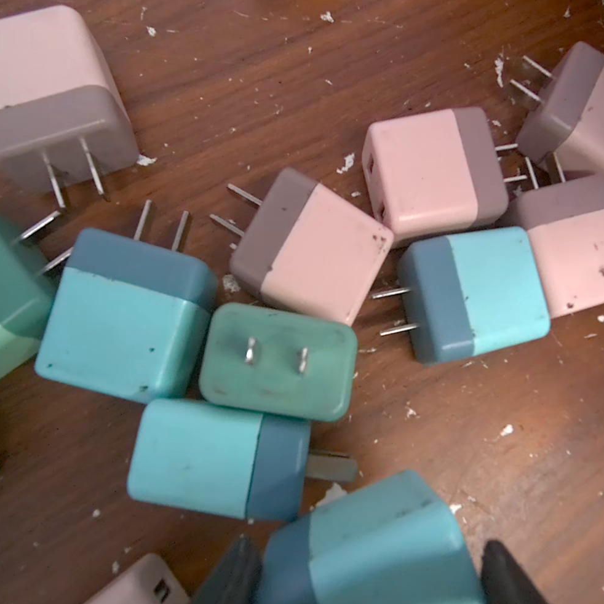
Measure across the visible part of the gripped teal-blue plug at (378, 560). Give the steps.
Real size ~ 4.3 cm
Endpoints: (261, 560), (472, 560)
Size in the image = 472 - 261 = 211 px
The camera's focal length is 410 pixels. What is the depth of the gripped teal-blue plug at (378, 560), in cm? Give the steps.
Distance from the camera = focal length * real size / size in the image = 410 * 4.3 / 211 = 8.4 cm
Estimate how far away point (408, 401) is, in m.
0.162
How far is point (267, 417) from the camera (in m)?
0.117
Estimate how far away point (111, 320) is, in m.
0.124
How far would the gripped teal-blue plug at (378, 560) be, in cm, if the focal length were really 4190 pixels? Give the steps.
Distance from the camera = focal length * real size / size in the image = 4190 * 4.3 / 211 = 85.4 cm
